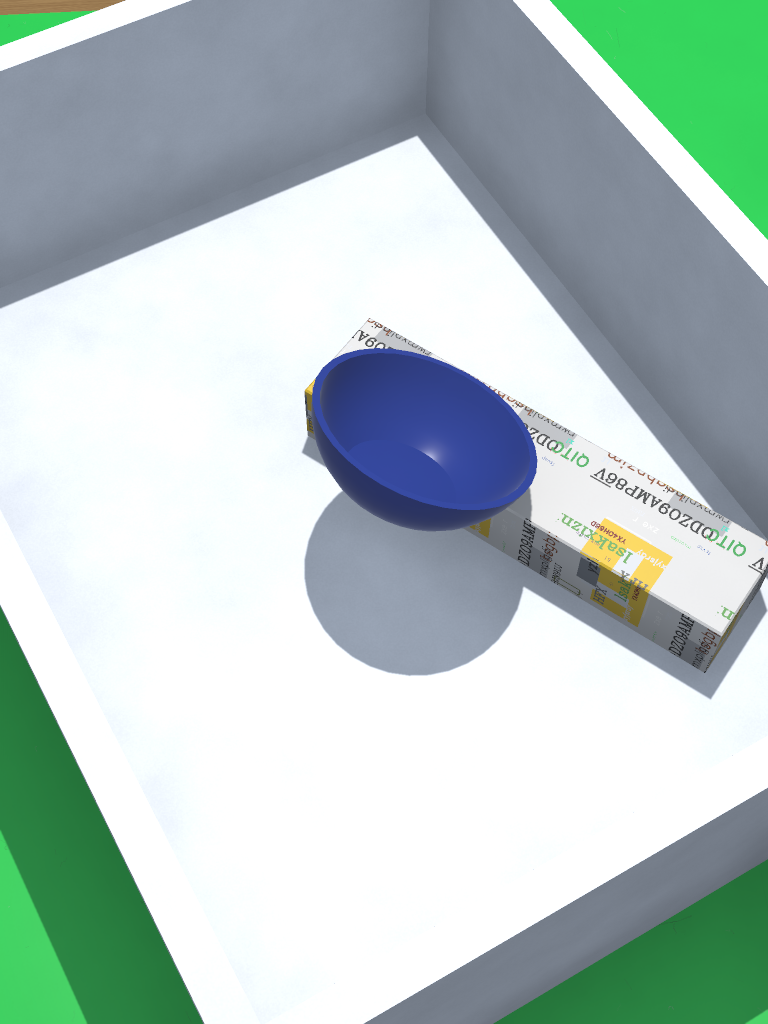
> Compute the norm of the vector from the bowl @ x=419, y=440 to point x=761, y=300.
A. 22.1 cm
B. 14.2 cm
B
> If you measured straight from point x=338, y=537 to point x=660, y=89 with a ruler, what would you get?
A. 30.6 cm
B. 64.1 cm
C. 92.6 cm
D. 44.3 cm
A
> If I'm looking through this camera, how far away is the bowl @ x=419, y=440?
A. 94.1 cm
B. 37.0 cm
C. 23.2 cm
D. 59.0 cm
D
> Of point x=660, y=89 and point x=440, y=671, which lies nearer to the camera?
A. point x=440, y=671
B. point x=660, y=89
A
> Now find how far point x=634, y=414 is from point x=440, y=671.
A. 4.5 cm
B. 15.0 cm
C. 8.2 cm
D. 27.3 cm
B
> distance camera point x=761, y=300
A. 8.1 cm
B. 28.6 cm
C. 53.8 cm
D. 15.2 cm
C
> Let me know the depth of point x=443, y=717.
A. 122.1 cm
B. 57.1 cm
B
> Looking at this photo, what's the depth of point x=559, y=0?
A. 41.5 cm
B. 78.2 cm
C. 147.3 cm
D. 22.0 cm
B
